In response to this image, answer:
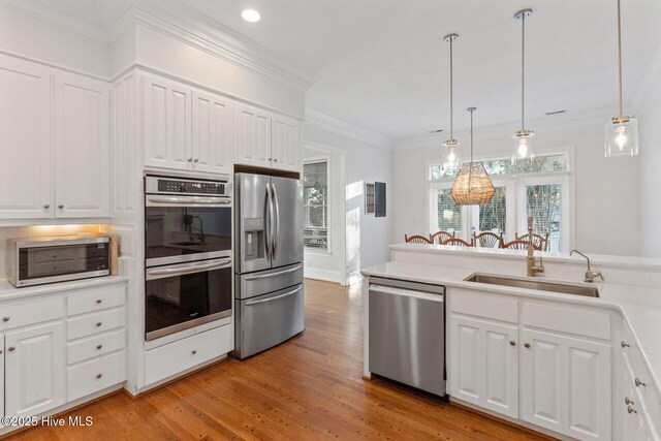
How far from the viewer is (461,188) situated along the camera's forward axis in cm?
386

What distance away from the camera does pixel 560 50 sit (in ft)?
10.9

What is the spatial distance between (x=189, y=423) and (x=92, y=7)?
304cm

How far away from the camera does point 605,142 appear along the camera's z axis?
85.1 inches

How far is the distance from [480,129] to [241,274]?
17.8 feet

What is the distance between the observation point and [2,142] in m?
2.24

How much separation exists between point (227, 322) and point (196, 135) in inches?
66.6

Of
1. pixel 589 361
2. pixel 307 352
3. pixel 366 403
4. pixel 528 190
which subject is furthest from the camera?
pixel 528 190

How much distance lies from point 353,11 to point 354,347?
3.06 m

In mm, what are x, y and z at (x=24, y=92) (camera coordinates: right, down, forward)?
(-2106, -881, 2314)

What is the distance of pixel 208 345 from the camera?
2.96 metres

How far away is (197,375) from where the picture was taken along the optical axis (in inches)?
113

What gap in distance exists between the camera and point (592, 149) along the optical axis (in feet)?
17.8

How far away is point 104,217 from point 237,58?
1801mm

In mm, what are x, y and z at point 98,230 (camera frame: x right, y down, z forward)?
(-1986, 88, 2883)

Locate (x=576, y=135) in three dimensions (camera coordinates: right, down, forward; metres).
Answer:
(4.07, -1.40, 5.56)

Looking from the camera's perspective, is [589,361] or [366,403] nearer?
[589,361]

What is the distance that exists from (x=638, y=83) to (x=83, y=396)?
6502 millimetres

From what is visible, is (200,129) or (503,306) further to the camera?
(200,129)

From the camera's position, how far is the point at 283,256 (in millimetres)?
3523

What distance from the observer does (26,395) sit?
2.16m

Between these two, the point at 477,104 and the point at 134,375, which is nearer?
the point at 134,375

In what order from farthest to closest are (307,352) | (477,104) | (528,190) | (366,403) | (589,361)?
(528,190), (477,104), (307,352), (366,403), (589,361)
